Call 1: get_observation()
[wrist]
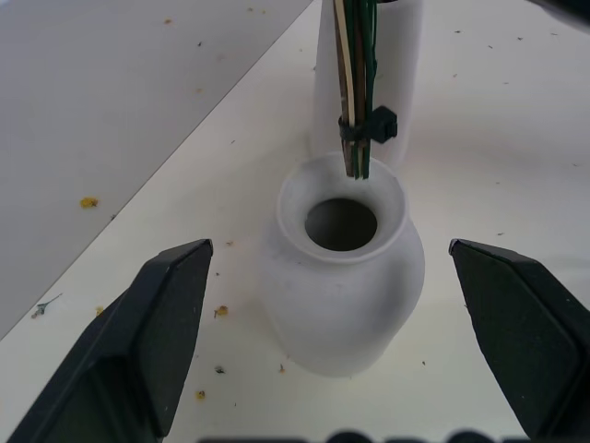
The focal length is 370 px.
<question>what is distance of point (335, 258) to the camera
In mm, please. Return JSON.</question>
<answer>{"result_mm": 105}</answer>
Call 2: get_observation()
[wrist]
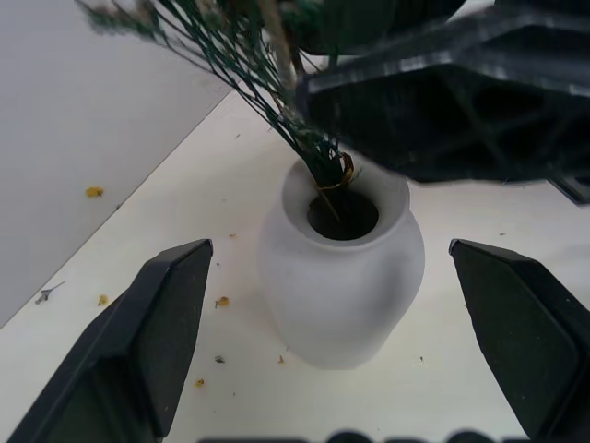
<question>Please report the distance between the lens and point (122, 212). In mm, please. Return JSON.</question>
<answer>{"result_mm": 295}</answer>
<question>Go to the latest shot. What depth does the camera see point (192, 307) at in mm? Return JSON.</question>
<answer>{"result_mm": 88}</answer>
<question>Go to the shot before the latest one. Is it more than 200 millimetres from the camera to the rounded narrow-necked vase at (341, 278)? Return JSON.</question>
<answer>{"result": false}</answer>
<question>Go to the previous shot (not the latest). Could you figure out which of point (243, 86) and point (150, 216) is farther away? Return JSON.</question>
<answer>{"result": "point (243, 86)"}</answer>
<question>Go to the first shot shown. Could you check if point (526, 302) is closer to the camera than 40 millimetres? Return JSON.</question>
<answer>{"result": false}</answer>
